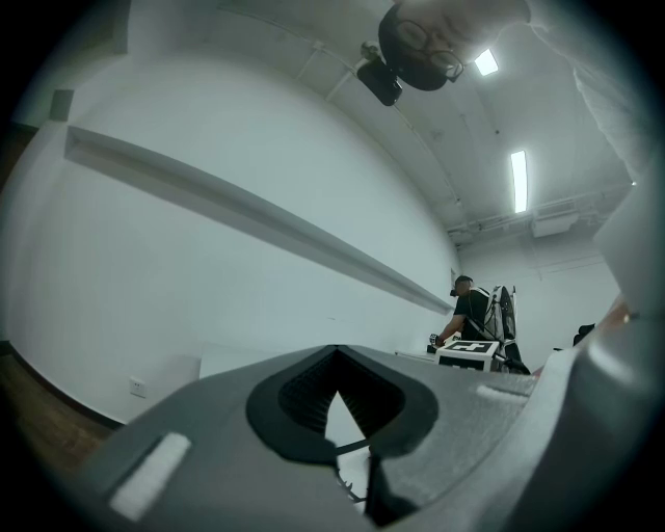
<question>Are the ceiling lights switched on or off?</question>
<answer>The ceiling lights are switched on.</answer>
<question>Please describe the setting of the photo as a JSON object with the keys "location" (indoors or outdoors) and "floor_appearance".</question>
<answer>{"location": "indoors", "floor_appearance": "brown, wood-like"}</answer>
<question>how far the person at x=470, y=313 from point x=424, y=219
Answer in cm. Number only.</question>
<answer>149.3</answer>
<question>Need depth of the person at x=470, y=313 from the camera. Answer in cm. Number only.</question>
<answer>100.2</answer>
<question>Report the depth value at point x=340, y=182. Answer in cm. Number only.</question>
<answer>106.6</answer>
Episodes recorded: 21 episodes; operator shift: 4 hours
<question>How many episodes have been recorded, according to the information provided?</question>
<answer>21 episodes</answer>
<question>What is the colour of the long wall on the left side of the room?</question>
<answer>White</answer>
